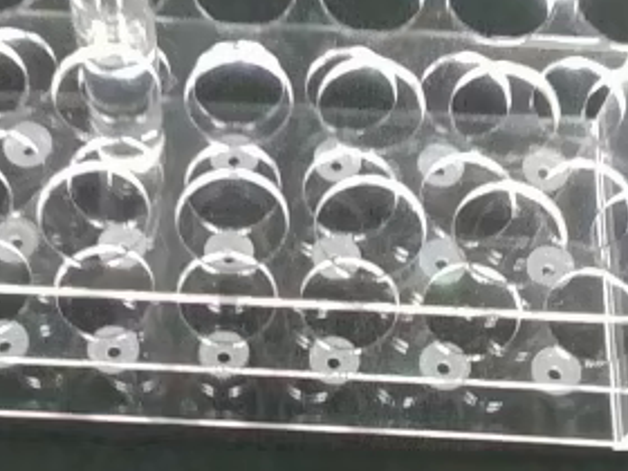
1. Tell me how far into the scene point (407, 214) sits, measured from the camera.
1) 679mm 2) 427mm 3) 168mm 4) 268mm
4
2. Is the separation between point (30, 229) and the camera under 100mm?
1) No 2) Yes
1
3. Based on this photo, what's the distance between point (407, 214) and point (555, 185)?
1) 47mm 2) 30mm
2
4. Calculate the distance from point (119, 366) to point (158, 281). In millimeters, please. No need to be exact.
32mm
